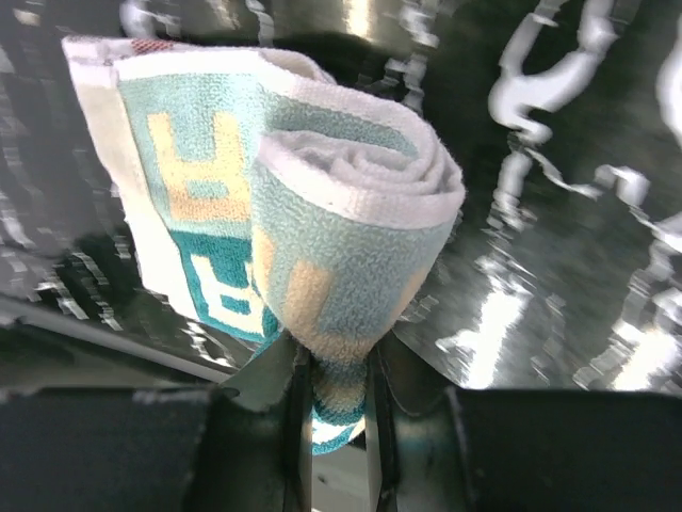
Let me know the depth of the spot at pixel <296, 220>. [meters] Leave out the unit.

0.093

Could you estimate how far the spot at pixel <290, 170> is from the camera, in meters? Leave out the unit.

0.093

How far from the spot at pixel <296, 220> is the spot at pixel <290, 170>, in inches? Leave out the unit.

0.4

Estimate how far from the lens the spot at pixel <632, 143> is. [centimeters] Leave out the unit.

11.3

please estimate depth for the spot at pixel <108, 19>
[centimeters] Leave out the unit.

14.9

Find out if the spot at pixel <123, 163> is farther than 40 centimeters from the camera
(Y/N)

N

